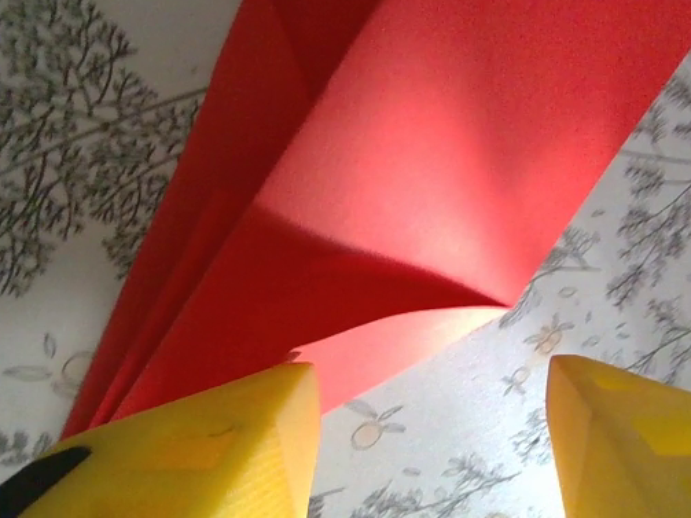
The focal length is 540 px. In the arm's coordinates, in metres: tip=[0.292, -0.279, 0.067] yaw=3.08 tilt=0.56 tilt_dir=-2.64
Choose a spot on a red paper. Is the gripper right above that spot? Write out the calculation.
Red paper: at (276, 228)
Where the gripper would land: (356, 312)
Gap right in the picture ≈ -0.018 m
Gap up in the picture ≈ 0.023 m
Picture right, in the arm's axes = (cos(yaw), sin(yaw)) = (cos(3.08), sin(3.08)) = (-0.998, 0.062)
Picture up, in the arm's axes = (-sin(yaw), cos(yaw)) = (-0.062, -0.998)
Move = gap right × picture right + gap up × picture up = -0.018 × (-0.998, 0.062) + 0.023 × (-0.062, -0.998) = (0.017, -0.024) m
Goal = tip + move = (0.292, -0.279) + (0.017, -0.024) = (0.309, -0.303) m
Length of the move = √(0.017² + (-0.024)²) = 0.029 m
Lined up (within 0.02 m)? 0.029 ≥ 0.02, so no
